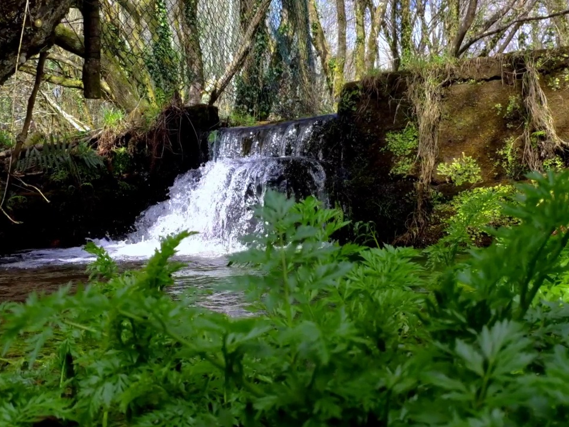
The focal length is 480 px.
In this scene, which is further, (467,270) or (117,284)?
(117,284)

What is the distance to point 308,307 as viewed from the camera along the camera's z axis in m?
0.92

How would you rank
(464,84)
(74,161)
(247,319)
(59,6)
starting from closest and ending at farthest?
(247,319)
(59,6)
(464,84)
(74,161)

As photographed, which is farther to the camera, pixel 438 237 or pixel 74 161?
pixel 74 161

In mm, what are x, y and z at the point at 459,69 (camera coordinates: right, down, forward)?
(2107, -1742, 5932)

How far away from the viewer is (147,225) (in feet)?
24.9

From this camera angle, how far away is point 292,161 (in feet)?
22.8

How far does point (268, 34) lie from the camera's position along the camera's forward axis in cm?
740

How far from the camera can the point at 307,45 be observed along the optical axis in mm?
9202

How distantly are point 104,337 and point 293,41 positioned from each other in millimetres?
7739

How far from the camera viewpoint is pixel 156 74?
20.6 feet

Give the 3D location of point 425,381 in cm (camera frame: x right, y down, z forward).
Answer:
(19, 23, 67)

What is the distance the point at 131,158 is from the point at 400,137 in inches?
168

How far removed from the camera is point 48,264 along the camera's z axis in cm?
507

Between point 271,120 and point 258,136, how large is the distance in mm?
3230

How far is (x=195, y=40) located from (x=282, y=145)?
315 centimetres

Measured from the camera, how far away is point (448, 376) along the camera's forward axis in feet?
2.43

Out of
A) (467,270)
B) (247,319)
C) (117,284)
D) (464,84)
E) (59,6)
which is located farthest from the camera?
(464,84)

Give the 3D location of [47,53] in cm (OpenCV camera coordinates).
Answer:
(-176, -119, 343)

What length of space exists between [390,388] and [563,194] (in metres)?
0.41

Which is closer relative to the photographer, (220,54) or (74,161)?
(220,54)

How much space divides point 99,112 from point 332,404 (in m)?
17.0

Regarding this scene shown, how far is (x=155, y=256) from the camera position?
106cm
